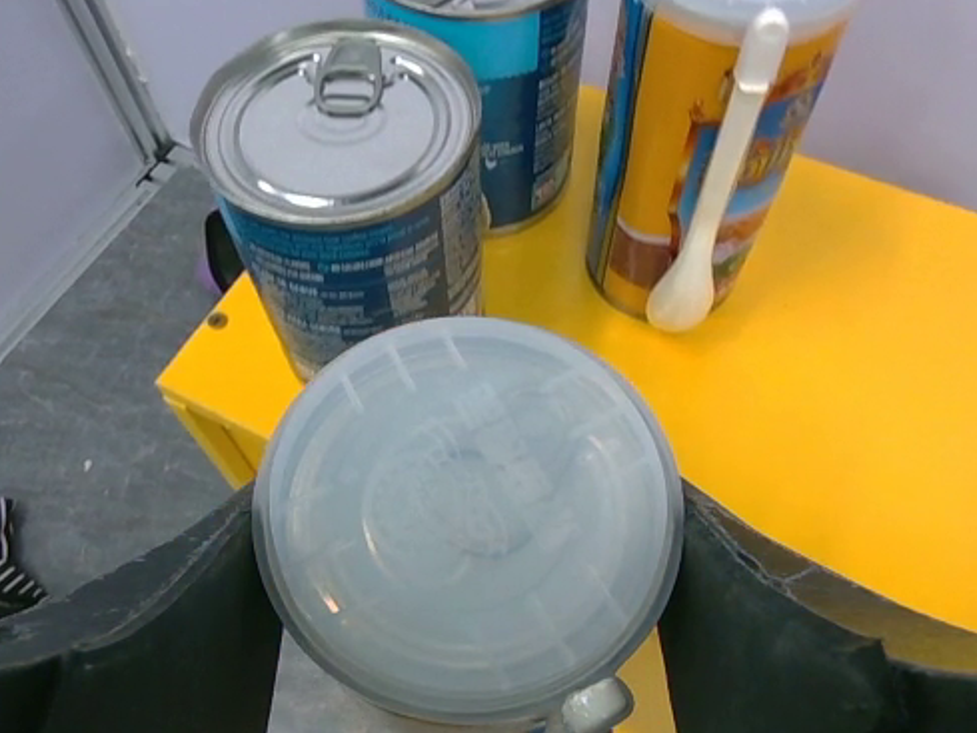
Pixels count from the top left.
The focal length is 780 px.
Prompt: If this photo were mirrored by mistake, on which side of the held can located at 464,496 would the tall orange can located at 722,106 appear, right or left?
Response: Left.

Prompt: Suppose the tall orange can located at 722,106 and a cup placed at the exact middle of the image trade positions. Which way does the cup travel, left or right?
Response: Right.

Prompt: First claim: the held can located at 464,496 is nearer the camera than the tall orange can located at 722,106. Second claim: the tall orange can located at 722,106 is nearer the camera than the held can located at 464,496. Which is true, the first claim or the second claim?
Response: The first claim.

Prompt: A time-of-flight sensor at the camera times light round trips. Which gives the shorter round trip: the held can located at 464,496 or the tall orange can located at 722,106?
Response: The held can.

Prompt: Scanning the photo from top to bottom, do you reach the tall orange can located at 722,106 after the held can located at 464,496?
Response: No.

